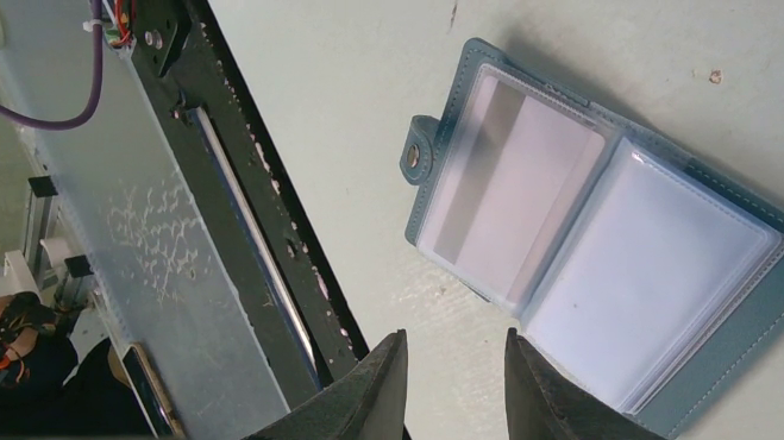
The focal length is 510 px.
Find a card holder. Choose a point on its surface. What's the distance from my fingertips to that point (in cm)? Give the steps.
Where the fingertips would meet: pixel (454, 343), depth ≈ 14.9 cm
Card holder: pixel (653, 272), depth ≈ 18.8 cm
Forward = object depth - fingertip depth = 18.8 - 14.9 = 3.9 cm
Right of the fingertips ≈ 7.3 cm
Down from the fingertips ≈ -2.2 cm
Distance = √(forward² + right² + down²) = √(3.9² + 7.3² + (-2.2)²) = 8.6 cm
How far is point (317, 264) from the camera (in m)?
0.353
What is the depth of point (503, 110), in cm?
20.3
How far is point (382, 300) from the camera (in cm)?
31.7
